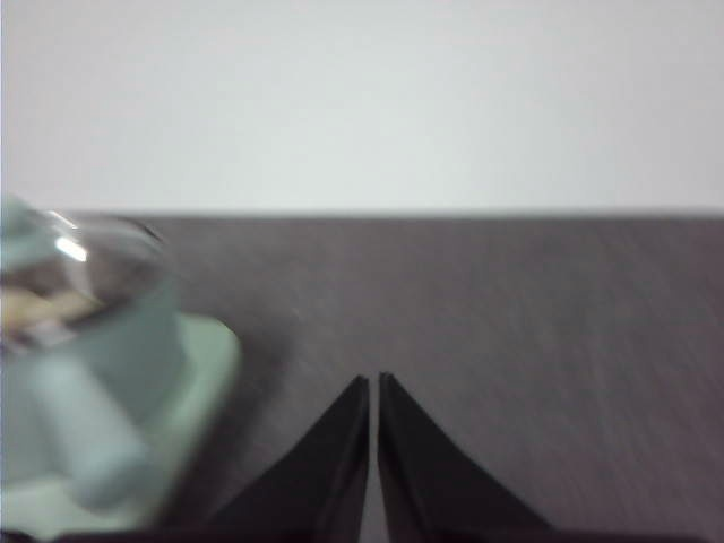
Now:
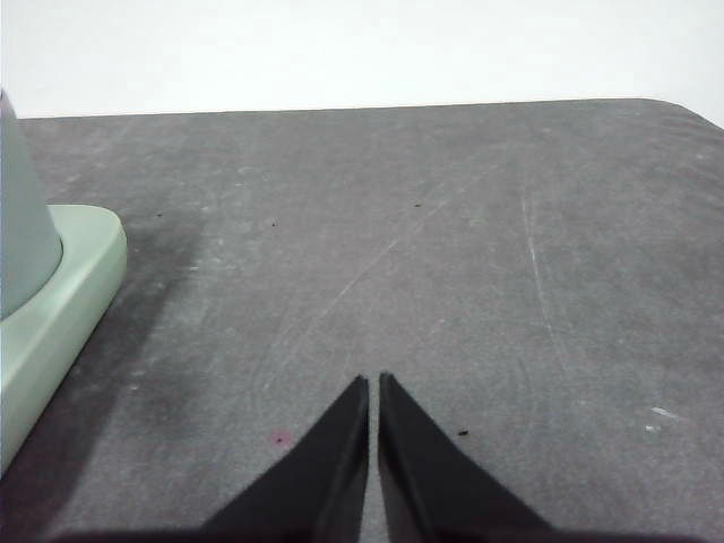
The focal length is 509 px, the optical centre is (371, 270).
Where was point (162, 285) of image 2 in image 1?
[255, 386]
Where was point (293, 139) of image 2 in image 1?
[375, 242]
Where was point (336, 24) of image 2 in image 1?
[422, 140]
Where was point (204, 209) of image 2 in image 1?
[295, 311]
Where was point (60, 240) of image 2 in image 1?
[181, 349]
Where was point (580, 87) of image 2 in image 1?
[656, 203]
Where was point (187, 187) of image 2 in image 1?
[281, 286]
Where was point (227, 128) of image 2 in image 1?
[318, 226]
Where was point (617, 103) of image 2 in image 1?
[693, 220]
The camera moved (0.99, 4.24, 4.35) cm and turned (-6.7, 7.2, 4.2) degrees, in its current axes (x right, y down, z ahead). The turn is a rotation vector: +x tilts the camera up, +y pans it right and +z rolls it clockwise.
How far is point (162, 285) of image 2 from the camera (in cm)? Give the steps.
Same point in image 1: (255, 386)
Lens distortion: small
With the camera's turn undone = (255, 386) rotated by (6.7, -7.2, -4.2) degrees = (195, 338)
Disparity in y = 338 − 285 = 53 px
Pixels from centre = 338 − 270 = 68 px
Depth = (focal length × move down − pixels from centre × move ahead) ÷ disparity = (509 × 4.24 − 68 × 4.35) ÷ 53 = (2158.16 − 295.8) ÷ 53 = 1862.36 ÷ 53 = 35.1 cm
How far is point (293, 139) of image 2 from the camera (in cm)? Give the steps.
Same point in image 1: (375, 242)
Lens distortion: small
With the camera's turn undone = (375, 242) rotated by (6.7, -7.2, -4.2) degrees = (306, 183)
Disparity in y = 183 − 139 = 44 px
Pixels from centre = 183 − 270 = -87 px
Depth = (focal length × move down − pixels from centre × move ahead) ÷ disparity = (509 × 4.24 − (-87) × 4.35) ÷ 44 = (2158.16 − (-378.45)) ÷ 44 = 2536.61 ÷ 44 = 57.7 cm
